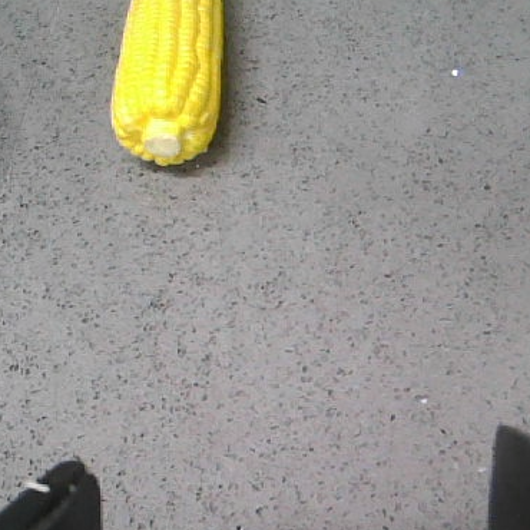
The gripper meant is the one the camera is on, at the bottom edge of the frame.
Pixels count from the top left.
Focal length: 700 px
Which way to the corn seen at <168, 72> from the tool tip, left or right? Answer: left
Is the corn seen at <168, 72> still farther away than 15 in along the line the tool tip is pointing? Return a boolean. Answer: false
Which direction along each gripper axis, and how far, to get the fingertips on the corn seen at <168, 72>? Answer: left: 2.3 in, up: 2.4 in and forward: 9.5 in
